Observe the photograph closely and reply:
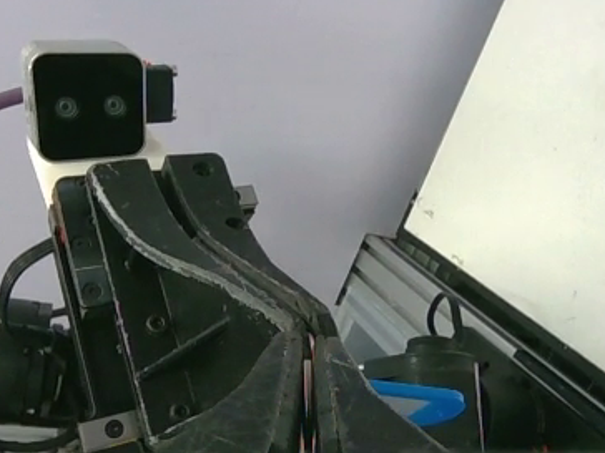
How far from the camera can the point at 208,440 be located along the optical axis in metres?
0.083

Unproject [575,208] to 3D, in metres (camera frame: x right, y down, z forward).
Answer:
(0.214, -0.014, 0.506)

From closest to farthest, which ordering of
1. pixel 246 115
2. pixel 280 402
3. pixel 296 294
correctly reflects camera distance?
pixel 280 402 → pixel 296 294 → pixel 246 115

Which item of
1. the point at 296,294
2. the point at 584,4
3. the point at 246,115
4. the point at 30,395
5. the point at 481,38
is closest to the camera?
the point at 296,294

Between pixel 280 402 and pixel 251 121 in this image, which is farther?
pixel 251 121

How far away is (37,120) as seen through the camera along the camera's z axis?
0.248m

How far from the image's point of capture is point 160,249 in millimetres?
200

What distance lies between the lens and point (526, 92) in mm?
581

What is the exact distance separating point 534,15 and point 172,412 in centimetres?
52.8

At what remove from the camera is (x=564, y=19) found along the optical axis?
56.5 centimetres

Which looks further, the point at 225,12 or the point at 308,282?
the point at 308,282

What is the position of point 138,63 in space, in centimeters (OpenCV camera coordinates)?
(-6.3, -6.3, 26.0)

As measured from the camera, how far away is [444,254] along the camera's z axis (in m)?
0.622

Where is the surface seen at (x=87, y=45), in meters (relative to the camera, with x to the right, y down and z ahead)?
(-0.083, -0.070, 0.259)

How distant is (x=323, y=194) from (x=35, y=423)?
0.452 metres

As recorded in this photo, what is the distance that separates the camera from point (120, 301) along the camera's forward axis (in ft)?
0.704

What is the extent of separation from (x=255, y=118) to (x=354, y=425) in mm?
566

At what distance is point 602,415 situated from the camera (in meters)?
0.444

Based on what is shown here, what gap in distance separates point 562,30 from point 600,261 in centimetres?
21.1

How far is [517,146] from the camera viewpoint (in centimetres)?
57.4

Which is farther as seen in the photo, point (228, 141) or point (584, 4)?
point (228, 141)

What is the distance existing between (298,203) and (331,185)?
4.1 centimetres

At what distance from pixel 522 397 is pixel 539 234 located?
13.7cm
